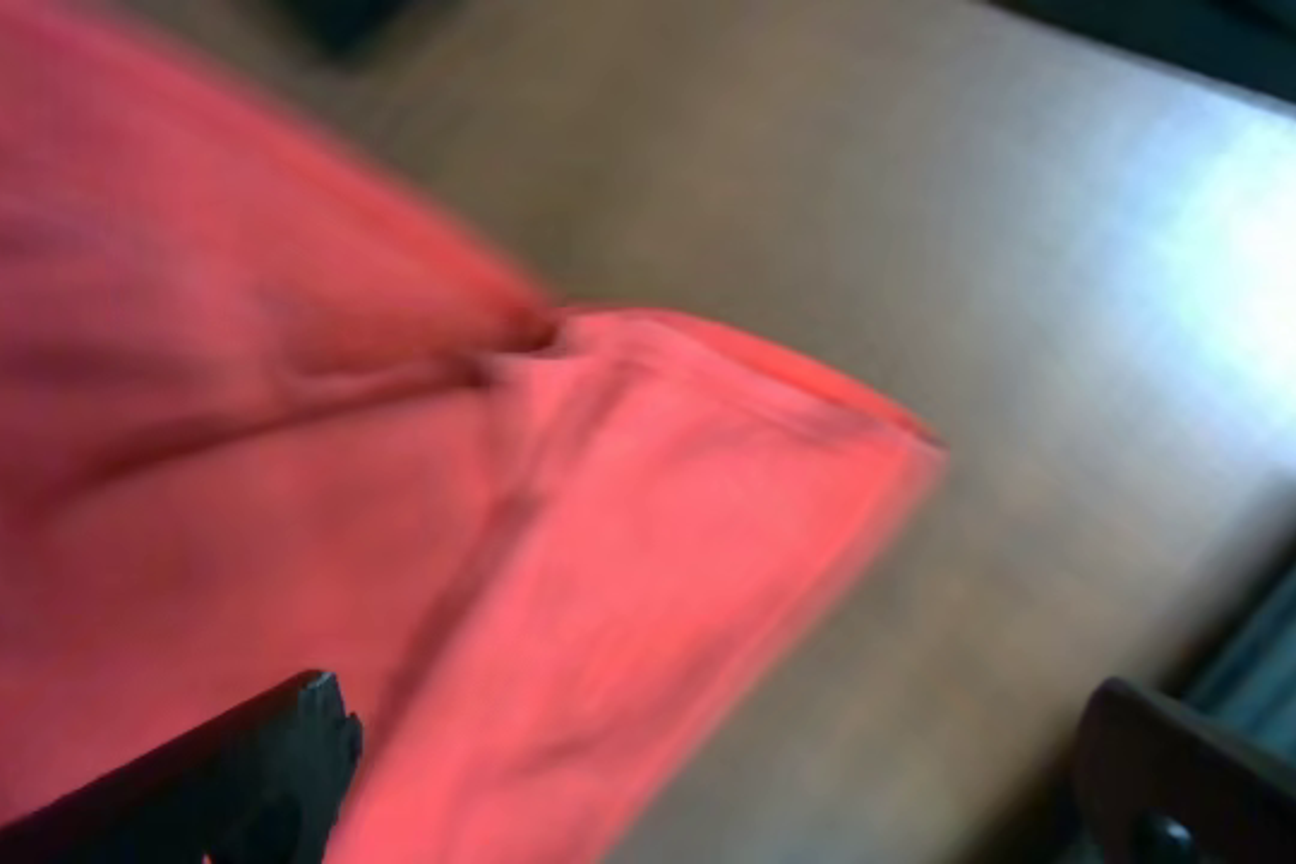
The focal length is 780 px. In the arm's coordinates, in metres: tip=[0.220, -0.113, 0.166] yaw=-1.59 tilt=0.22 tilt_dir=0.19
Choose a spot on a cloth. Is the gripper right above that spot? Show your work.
Cloth: pixel (322, 459)
Spot straight below the gripper: (739, 421)
Gap right in the image ~ -0.146 m
Gap up in the image ~ -0.015 m
Image right, in the arm's axes = (cos(yaw), sin(yaw)) = (cos(-1.59), sin(-1.59)) = (-0.019, -1.000)
Image up, in the arm's axes = (-sin(yaw), cos(yaw)) = (1.000, -0.019)
Move = gap right * image right + gap up * image up = -0.146 * (-0.019, -1.000) + (-0.015) * (1.000, -0.019) = (-0.012, 0.146) m
Goal = tip + move = (0.220, -0.113) + (-0.012, 0.146) = (0.208, 0.033) m
Length of the move = sqrt((-0.012)**2 + 0.146**2) = 0.146 m
Lined up (within 0.02 m)? 0.146 >= 0.02, so no
